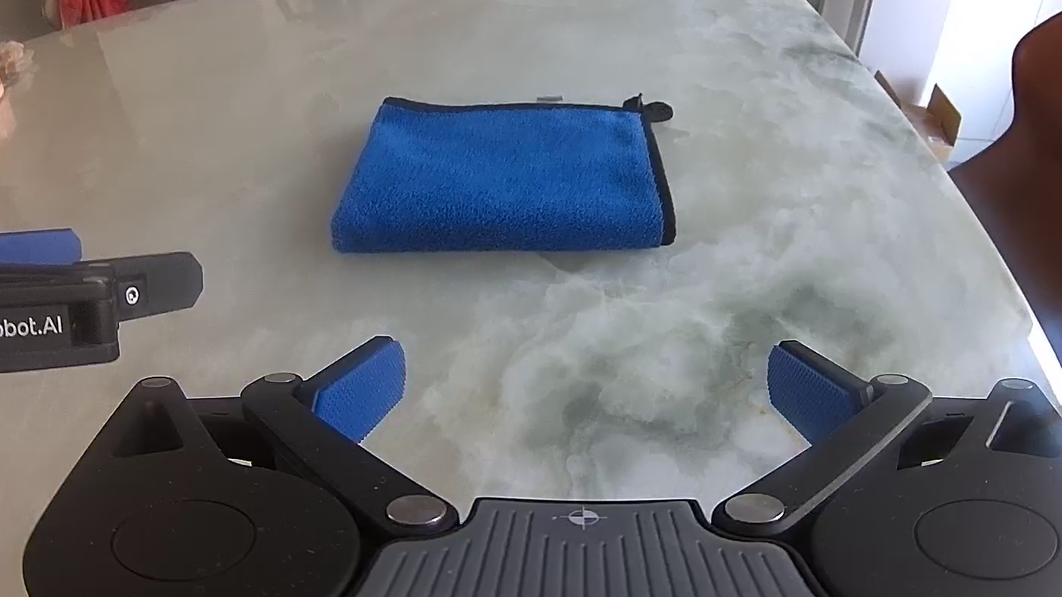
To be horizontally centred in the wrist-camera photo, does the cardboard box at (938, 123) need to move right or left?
left
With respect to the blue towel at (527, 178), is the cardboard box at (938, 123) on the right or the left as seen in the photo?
right
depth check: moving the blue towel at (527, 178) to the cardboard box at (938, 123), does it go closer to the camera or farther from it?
farther
